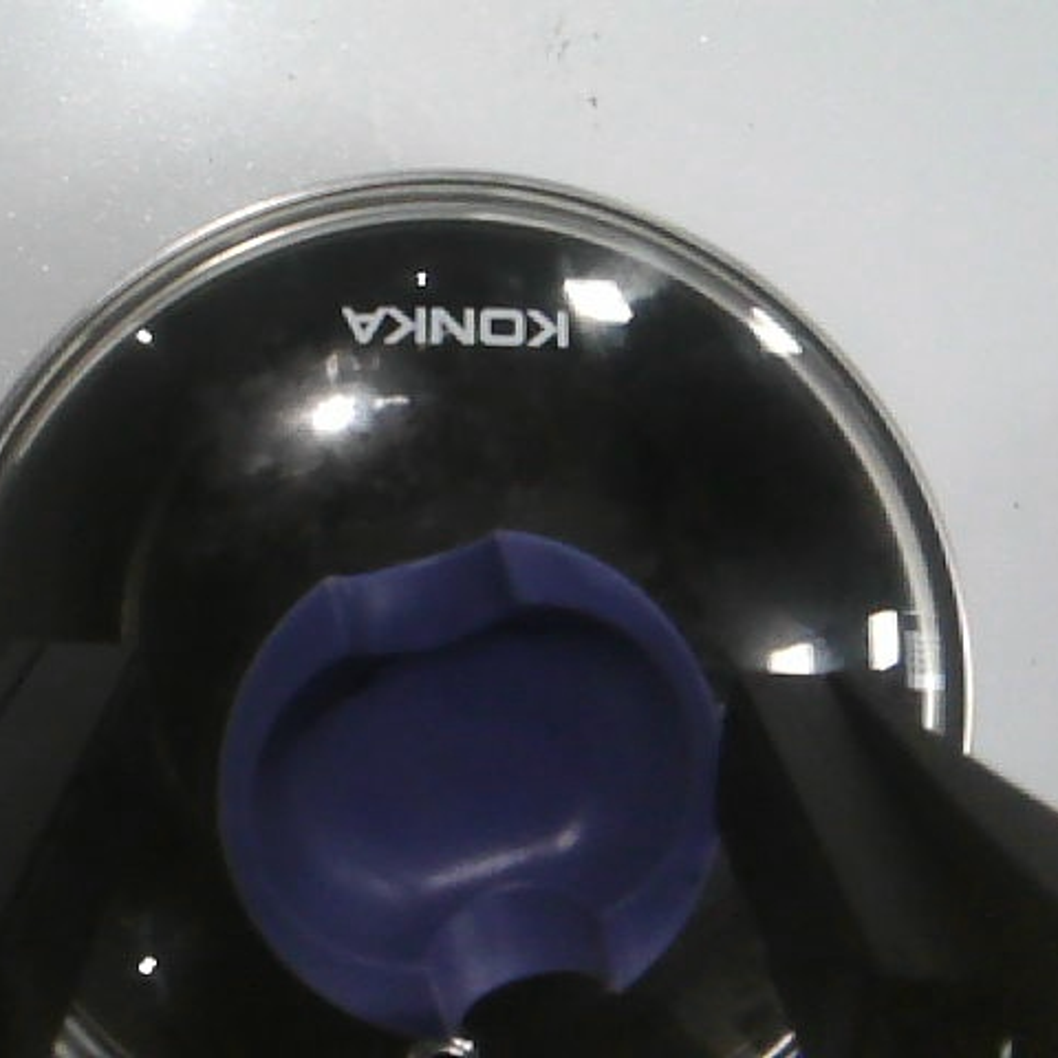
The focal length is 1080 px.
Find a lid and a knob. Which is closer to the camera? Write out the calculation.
Lid: at (461, 419), depth ≈ 17.2 cm
Knob: at (472, 772), depth ≈ 13.3 cm
Compare the depths: 13.3 < 17.2
Closer: knob
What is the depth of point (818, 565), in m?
0.18
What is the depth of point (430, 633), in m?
0.13
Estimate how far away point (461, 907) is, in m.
0.13
